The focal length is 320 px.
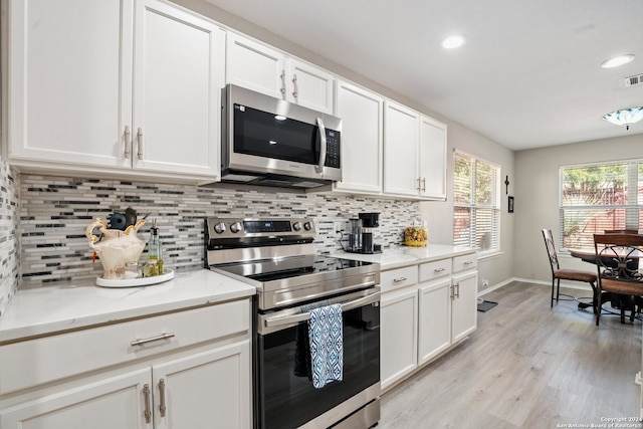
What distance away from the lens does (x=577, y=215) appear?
215 inches

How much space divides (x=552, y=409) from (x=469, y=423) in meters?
0.61

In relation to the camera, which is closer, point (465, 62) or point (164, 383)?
point (164, 383)

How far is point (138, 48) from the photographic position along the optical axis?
138 cm

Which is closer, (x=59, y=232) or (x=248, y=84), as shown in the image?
(x=59, y=232)

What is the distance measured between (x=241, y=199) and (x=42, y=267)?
1.03 m

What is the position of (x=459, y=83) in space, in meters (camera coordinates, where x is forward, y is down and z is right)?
(3.08, -1.26, 1.34)

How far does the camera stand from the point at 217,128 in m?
1.63

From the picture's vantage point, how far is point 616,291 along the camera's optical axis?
329 centimetres

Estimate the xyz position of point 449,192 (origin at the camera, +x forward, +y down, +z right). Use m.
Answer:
(4.19, -0.29, 1.68)

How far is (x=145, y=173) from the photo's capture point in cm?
142

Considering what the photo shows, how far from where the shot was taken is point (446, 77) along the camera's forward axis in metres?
2.95

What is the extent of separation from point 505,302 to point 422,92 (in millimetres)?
3183

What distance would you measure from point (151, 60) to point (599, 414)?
10.5ft

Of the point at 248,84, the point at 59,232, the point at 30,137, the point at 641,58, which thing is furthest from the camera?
the point at 641,58

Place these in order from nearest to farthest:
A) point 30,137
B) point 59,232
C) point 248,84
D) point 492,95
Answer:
point 30,137 < point 59,232 < point 248,84 < point 492,95

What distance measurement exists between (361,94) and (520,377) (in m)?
2.48

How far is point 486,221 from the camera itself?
5250 mm

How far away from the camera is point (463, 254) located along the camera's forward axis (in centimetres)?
293

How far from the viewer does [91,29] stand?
128 cm

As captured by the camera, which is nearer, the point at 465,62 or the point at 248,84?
the point at 248,84

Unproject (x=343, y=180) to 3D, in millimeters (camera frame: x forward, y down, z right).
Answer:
(2271, -244, 154)

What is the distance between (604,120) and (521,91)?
1797 millimetres
